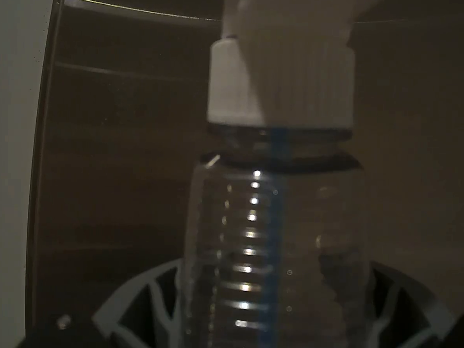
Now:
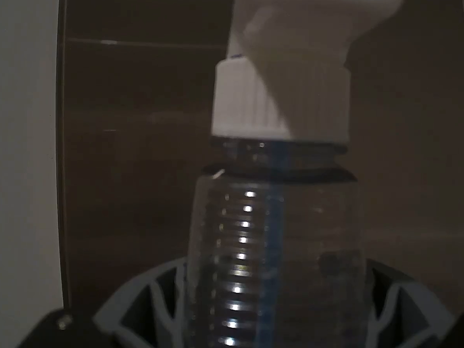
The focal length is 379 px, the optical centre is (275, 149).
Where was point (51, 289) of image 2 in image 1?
[15, 213]
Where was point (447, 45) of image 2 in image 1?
out of view
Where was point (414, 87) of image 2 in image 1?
[447, 13]
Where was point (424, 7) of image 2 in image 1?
out of view
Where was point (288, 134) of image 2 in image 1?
moved
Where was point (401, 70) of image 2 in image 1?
out of view
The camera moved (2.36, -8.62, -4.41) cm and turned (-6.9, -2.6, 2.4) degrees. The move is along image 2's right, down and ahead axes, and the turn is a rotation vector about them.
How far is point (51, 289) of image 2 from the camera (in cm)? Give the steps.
In image 1: (15, 213)
Lens distortion: too large to triangulate
Depth by eye ≈ 26.6 cm
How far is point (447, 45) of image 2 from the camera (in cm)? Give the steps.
In image 1: out of view, so can't triangulate
Depth by eye ≈ 29.7 cm
